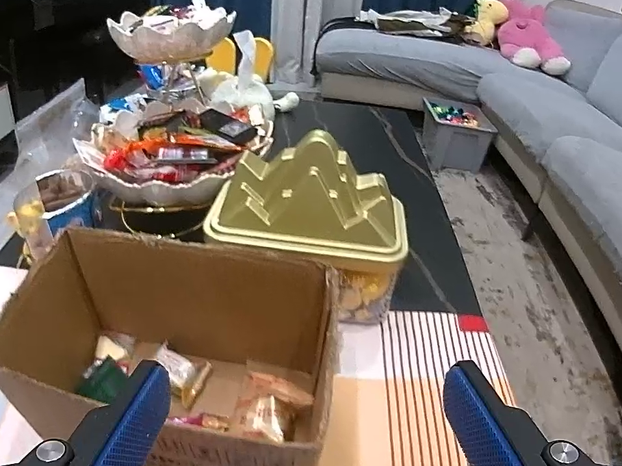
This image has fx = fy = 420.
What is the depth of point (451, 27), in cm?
191.5
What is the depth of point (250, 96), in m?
0.784
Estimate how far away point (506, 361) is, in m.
0.916
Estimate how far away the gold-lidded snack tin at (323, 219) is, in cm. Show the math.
Actual size ≈ 19.1 cm
Edges: (236, 168), (402, 266)
Apparent size = √((402 - 236)² + (266 - 168)²) = 193 px
Depth = focal length × actual size / apparent size = 420 × 19.1 / 193 = 41.6 cm
